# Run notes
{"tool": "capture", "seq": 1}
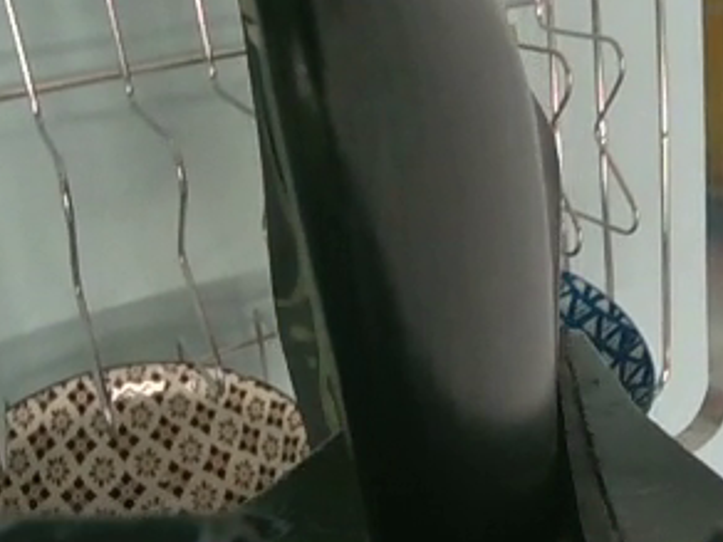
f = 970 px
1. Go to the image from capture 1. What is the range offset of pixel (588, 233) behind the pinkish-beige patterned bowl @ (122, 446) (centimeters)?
14 cm
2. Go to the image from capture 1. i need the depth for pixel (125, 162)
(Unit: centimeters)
36 cm
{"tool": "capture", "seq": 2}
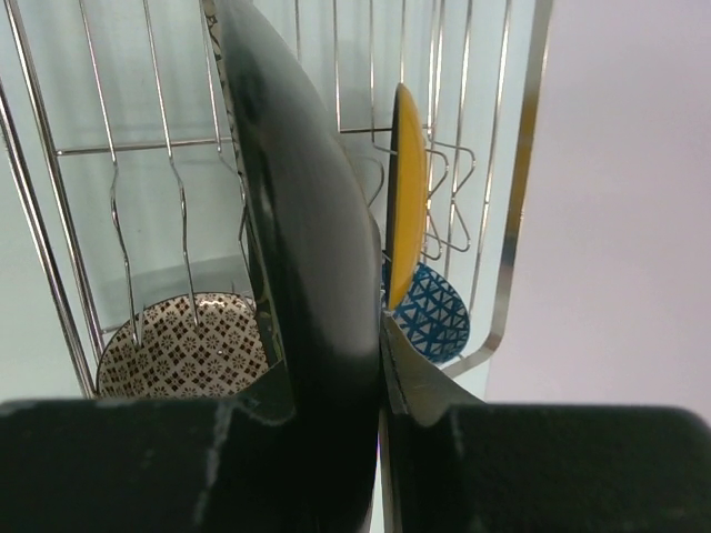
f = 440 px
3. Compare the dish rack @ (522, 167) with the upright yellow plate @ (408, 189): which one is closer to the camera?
the upright yellow plate
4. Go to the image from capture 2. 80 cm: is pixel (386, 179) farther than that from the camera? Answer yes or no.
no
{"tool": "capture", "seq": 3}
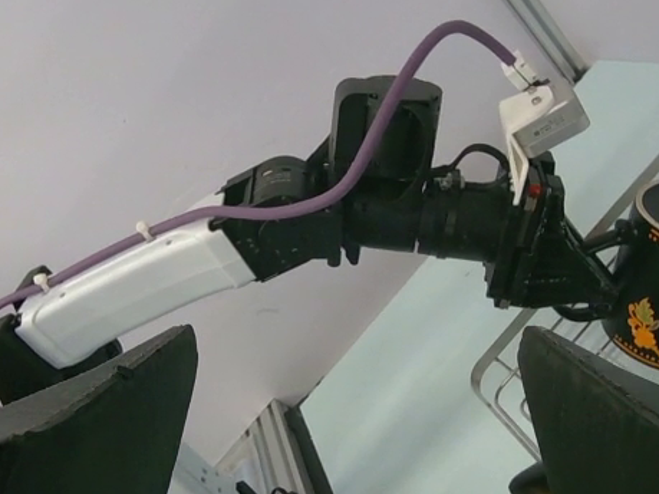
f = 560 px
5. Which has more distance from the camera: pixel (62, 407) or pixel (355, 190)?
pixel (355, 190)
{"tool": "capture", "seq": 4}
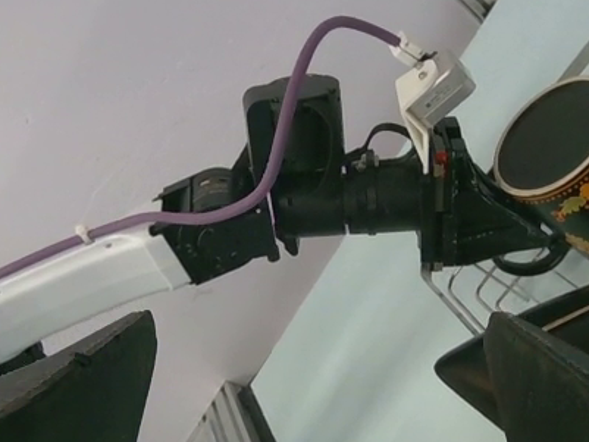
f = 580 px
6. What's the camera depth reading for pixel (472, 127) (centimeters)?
74 cm
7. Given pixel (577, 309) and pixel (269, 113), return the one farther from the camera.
pixel (269, 113)
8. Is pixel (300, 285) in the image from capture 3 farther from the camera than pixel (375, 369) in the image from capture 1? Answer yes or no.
yes
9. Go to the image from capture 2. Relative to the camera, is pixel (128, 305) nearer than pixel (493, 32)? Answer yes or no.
yes
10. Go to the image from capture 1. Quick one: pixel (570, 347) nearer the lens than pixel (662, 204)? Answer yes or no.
yes
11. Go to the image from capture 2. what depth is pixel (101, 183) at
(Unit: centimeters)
26 cm
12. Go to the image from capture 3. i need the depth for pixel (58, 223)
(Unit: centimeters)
77 cm
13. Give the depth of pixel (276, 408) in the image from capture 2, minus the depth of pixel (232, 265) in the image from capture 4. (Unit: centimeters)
-35 cm
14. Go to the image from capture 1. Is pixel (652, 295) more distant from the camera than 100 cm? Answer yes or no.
no
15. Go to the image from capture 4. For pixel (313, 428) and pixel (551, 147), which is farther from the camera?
pixel (313, 428)
